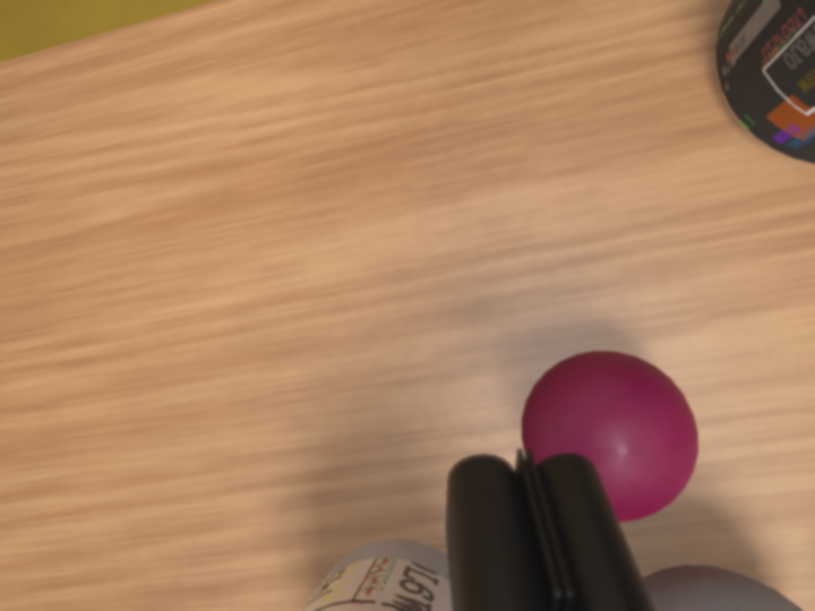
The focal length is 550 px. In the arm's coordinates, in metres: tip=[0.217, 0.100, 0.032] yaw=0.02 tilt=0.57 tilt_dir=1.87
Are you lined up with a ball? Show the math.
Ball: at (616, 427)
Where the gripper would land: (512, 428)
Offset right in the picture ≈ 0.022 m
Offset up in the picture ≈ 0.009 m
Picture right, in the arm's axes = (cos(yaw), sin(yaw)) = (cos(0.02), sin(0.02)) = (1.000, 0.020)
Picture up, in the arm's axes = (-sin(yaw), cos(yaw)) = (-0.020, 1.000)
Move = offset right · picture right + offset up · picture up = 0.022 · (1.000, 0.020) + 0.009 · (-0.020, 1.000) = (0.022, 0.009) m
Target = tip + move = (0.217, 0.100) + (0.022, 0.009) = (0.239, 0.109) m
Distance to move = √(0.022² + 0.009²) = 0.024 m
Lined up (within 0.02 m)? 0.024 ≥ 0.02, so no
